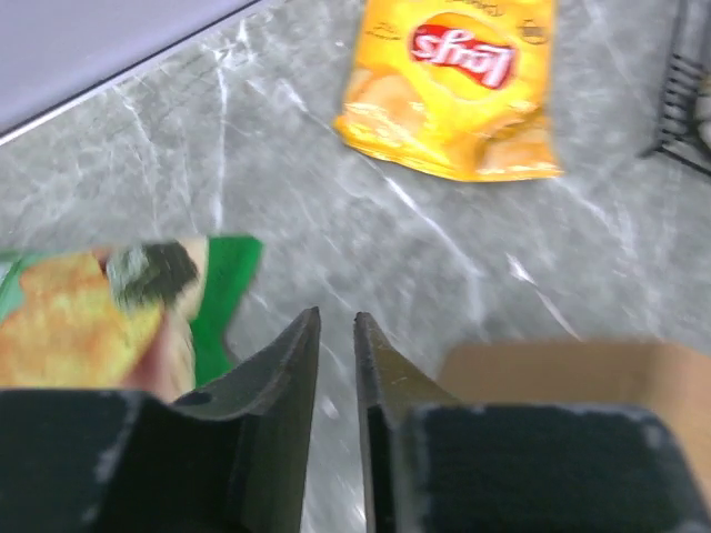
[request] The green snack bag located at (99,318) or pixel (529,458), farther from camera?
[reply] green snack bag located at (99,318)
